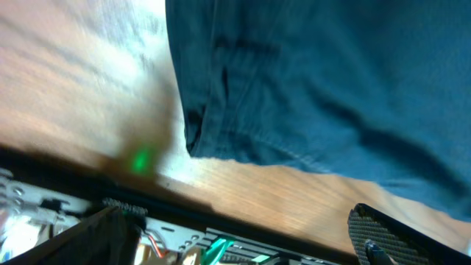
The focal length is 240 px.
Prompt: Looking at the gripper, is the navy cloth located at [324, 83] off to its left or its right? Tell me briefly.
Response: The navy cloth located at [324, 83] is positioned to the gripper's right.

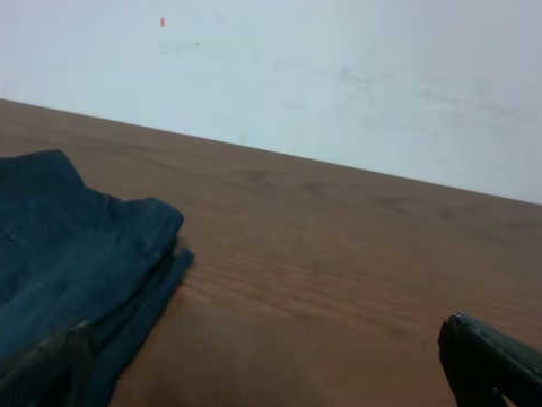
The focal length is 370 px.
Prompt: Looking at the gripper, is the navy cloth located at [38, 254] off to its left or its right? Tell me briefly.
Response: The navy cloth located at [38, 254] is positioned to the gripper's left.

